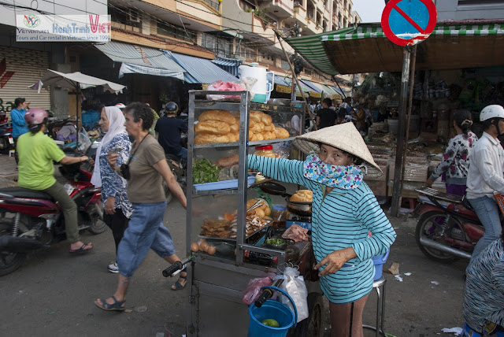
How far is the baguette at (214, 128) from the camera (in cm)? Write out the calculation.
Endpoints: (194, 126), (230, 128)
True span ≈ 26.2 cm
Apparent span = √((230 − 194)² + (128 − 126)²) = 36 px
Focal length ≈ 350 px
Depth = focal length × true span ÷ apparent span = 350 × 26.2 ÷ 36 = 254.7 cm
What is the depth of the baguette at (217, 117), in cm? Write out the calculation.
Endpoints: (199, 115), (236, 119)
True span ≈ 27.1 cm
Apparent span = √((236 − 199)² + (119 − 115)²) = 37 px
Depth = focal length × true span ÷ apparent span = 350 × 27.1 ÷ 37 = 256.4 cm
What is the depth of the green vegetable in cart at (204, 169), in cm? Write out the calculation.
Endpoints: (192, 169), (220, 169)
True span ≈ 20.4 cm
Apparent span = 220 − 192 = 28 px
Depth = focal length × true span ÷ apparent span = 350 × 20.4 ÷ 28 = 255.0 cm
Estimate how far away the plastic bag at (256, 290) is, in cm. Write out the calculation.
Endpoints: (269, 276), (243, 302)
True span ≈ 21.4 cm
Apparent span = √((269 − 243)² + (302 − 276)²) = 37 px
Depth = focal length × true span ÷ apparent span = 350 × 21.4 ÷ 37 = 202.4 cm
